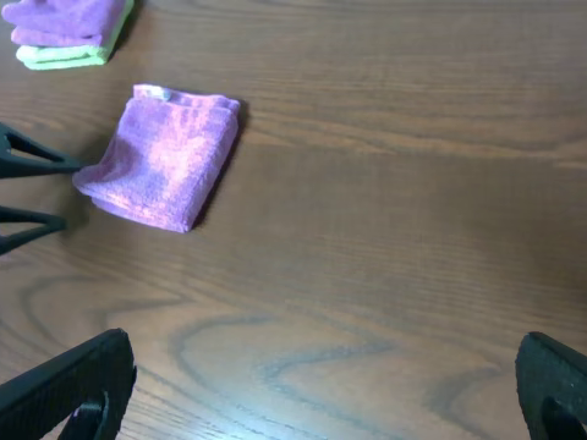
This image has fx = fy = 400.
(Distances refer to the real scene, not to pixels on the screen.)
[request] How far is pixel (451, 234) located from pixel (457, 98)? Roughly is fine.
[reply] 15 centimeters
[request] How far is pixel (4, 175) located from pixel (439, 270)? Roughly is fine.
[reply] 38 centimeters
[request] How far is pixel (546, 274) located from pixel (122, 141)? Roughly is fine.
[reply] 45 centimeters
[request] distance from camera to pixel (122, 141)? Roughly is fine.
[reply] 47 centimeters
[request] quick q: pixel (198, 372) under 47 centimeters from the cam? Reply YES or NO.
[reply] YES
[request] Which is further into the scene, pixel (451, 234) or pixel (457, 98)?
[reply] Pixel (457, 98)
[request] Checking: how far is pixel (546, 274) from my camera right now? Roughly is fine.
[reply] 30 centimeters
